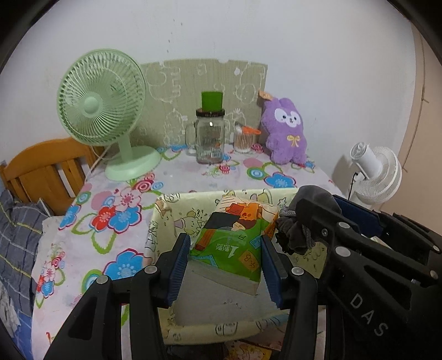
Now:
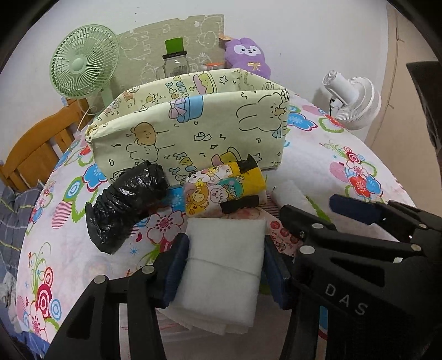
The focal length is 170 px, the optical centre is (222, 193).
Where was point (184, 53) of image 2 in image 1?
[222, 113]
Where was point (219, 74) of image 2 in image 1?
[280, 195]
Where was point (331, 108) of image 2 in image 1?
[353, 181]
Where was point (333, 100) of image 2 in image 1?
[356, 174]
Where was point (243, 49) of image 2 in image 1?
[284, 116]
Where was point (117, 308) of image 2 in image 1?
on the gripper
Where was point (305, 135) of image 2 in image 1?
hidden
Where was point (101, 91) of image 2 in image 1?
[118, 137]
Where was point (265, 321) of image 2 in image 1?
out of view
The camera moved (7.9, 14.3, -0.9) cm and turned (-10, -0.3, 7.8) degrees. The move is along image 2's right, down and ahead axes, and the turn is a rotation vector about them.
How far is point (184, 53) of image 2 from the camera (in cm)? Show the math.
Match in image 1: (222, 113)
Lens distortion: too large to triangulate
Estimated depth ≈ 34.8 cm
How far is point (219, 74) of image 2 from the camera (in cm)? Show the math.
Match in image 1: (280, 195)
Lens distortion: too large to triangulate
Estimated depth ≈ 22.1 cm
